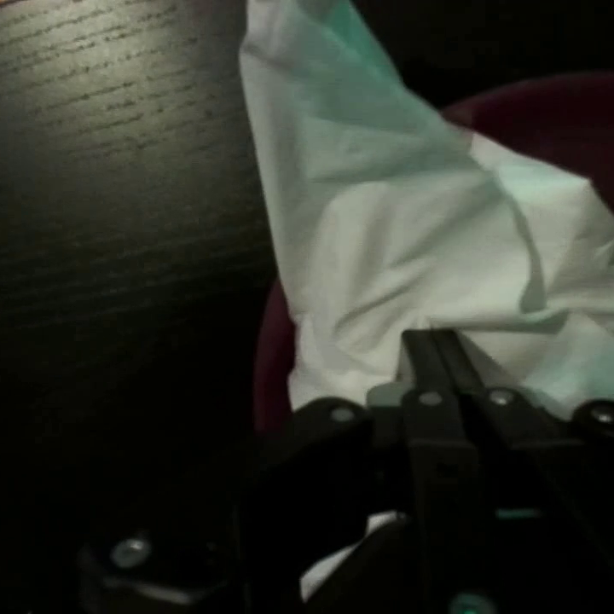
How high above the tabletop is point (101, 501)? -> 0.000 m
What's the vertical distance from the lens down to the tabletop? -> 0.199 m
